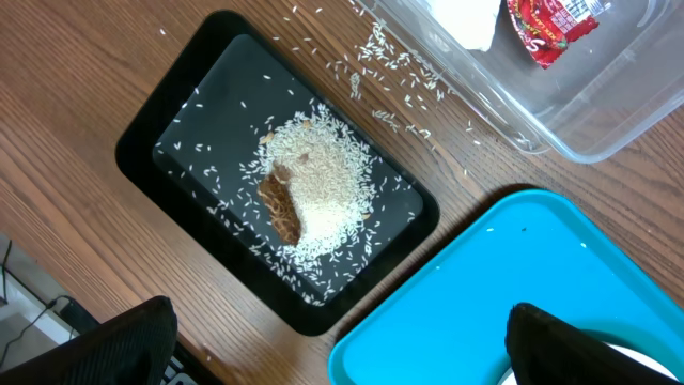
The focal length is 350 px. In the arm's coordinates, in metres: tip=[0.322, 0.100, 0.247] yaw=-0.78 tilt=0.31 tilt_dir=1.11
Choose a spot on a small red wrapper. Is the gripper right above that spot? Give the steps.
Small red wrapper: at (552, 21)
Spot straight below the gripper: (367, 188)
Error right in the image ~ 0.146 m
Error up in the image ~ 0.143 m
Image right, in the arm's axes = (cos(yaw), sin(yaw)) = (cos(-0.78), sin(-0.78)) = (0.711, -0.703)
Image up, in the arm's axes = (-sin(yaw), cos(yaw)) = (0.703, 0.711)
Move = error right * image right + error up * image up = 0.146 * (0.711, -0.703) + 0.143 * (0.703, 0.711) = (0.204, -0.001) m
Goal = tip + move = (0.322, 0.100) + (0.204, -0.001) = (0.526, 0.099) m
Length of the move = sqrt(0.204**2 + (-0.001)**2) = 0.204 m
Lined up (within 0.02 m)? 0.204 >= 0.02, so no
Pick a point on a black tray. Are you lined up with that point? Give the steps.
Black tray: at (215, 124)
Spot straight below the gripper: (367, 188)
Error right in the image ~ -0.153 m
Error up in the image ~ 0.060 m
Image right, in the arm's axes = (cos(yaw), sin(yaw)) = (cos(-0.78), sin(-0.78)) = (0.711, -0.703)
Image up, in the arm's axes = (-sin(yaw), cos(yaw)) = (0.703, 0.711)
Move = error right * image right + error up * image up = -0.153 * (0.711, -0.703) + 0.060 * (0.703, 0.711) = (-0.067, 0.150) m
Goal = tip + move = (0.322, 0.100) + (-0.067, 0.150) = (0.255, 0.250) m
Length of the move = sqrt((-0.067)**2 + 0.150**2) = 0.164 m
Lined up (within 0.02 m)? 0.164 >= 0.02, so no
